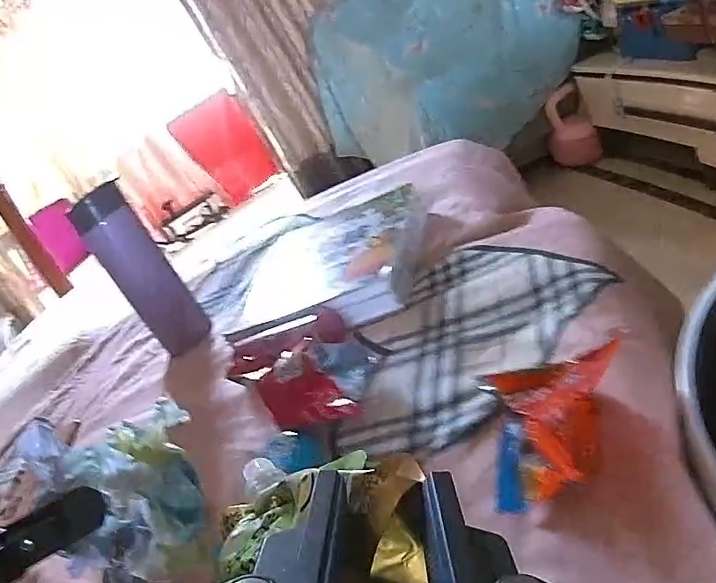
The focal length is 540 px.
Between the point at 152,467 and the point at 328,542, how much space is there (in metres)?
0.129

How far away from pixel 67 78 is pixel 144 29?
23.37 inches

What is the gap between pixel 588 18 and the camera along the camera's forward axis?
4.499ft

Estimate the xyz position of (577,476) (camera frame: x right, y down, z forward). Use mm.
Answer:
(85, 70, 190)

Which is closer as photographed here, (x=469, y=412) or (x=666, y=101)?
(x=469, y=412)

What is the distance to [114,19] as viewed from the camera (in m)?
2.817

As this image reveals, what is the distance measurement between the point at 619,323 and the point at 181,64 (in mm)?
3450

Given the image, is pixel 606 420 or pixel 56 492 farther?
pixel 606 420

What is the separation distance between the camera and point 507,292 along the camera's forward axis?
1.108 feet

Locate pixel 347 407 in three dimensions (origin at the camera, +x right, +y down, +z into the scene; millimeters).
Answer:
(-6, 66, 305)

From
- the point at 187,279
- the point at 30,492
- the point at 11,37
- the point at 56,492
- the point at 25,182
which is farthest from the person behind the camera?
the point at 25,182

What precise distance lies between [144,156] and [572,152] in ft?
9.292

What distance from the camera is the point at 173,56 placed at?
307.4 cm

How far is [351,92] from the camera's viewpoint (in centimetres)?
199.8

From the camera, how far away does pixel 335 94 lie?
214.2 cm

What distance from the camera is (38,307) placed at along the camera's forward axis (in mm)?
2331

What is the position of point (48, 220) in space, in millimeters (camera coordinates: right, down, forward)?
(-2054, -519, 3187)

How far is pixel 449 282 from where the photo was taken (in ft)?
1.282

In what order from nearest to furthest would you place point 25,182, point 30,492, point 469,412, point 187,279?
point 469,412 < point 30,492 < point 187,279 < point 25,182

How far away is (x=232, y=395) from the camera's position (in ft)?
1.383

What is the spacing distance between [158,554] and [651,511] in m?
0.183

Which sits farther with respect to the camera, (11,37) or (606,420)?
(11,37)

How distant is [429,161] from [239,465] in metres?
0.418
